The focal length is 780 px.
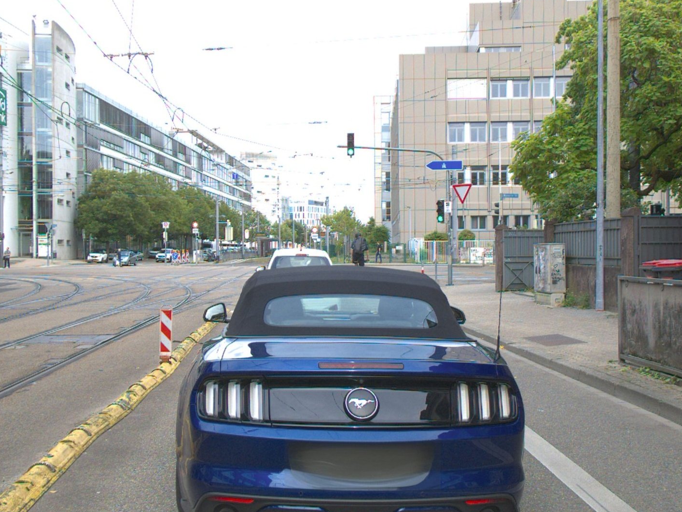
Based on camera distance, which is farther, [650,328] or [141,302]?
[141,302]

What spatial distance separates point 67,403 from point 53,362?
2930 millimetres

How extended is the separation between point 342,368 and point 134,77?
1595 centimetres

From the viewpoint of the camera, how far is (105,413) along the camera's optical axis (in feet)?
23.7

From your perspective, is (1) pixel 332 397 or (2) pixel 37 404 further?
(2) pixel 37 404

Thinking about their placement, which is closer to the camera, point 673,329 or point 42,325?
point 673,329

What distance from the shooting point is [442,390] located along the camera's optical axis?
3625mm

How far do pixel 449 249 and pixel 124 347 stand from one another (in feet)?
209

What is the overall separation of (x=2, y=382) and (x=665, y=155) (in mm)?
27635

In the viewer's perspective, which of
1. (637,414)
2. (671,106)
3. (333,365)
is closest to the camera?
(333,365)

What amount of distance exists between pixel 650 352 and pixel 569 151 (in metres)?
17.9

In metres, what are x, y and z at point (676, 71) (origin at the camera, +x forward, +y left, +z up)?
(24.73, -10.60, 5.53)

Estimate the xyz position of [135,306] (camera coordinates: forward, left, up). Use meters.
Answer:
(20.42, 5.40, -1.27)

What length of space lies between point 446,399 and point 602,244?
1349cm

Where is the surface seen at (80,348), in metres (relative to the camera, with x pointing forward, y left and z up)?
(11.94, 4.01, -1.35)

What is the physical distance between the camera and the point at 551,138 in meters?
27.1

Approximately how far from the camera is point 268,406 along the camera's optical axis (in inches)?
141

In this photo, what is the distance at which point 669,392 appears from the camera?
7820mm

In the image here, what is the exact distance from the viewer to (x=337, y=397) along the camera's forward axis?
359 centimetres

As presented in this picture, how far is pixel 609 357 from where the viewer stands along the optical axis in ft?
33.3

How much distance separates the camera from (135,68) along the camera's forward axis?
17388 mm

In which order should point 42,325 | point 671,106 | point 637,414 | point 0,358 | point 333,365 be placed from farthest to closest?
point 671,106, point 42,325, point 0,358, point 637,414, point 333,365

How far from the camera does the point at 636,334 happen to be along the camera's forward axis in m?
9.36
